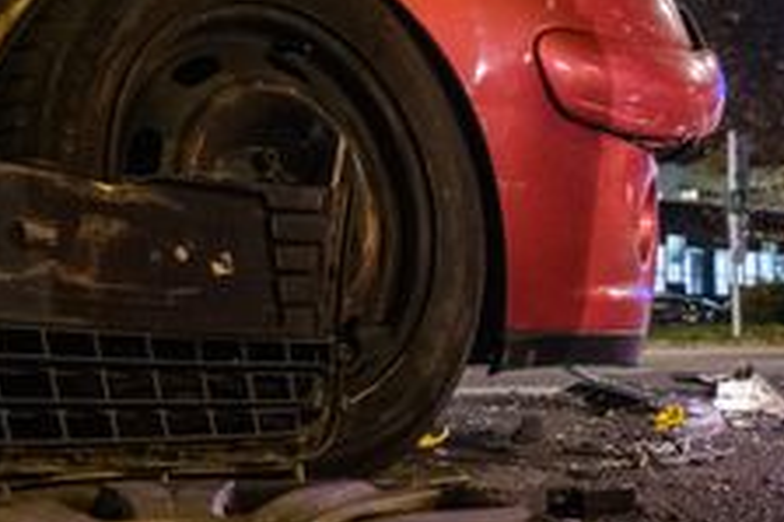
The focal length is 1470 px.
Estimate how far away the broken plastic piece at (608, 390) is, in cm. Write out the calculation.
Endpoints: (568, 386), (660, 410)
Physical size ~ 32.3 cm
Apparent size = sqrt((660 - 568)**2 + (410 - 386)**2) = 95 px
Distance from the camera = focal length * physical size / apparent size = 1470 * 32.3 / 95 = 499.8 cm
